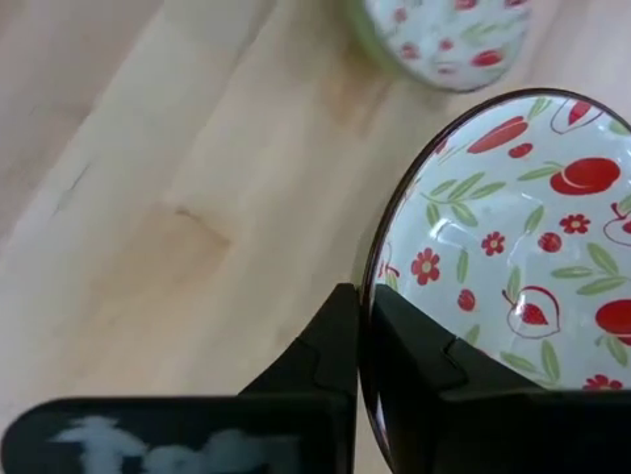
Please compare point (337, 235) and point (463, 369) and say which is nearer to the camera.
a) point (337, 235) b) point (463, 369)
b
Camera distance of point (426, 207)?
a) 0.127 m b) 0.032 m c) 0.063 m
a
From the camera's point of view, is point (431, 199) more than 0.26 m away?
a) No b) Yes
a
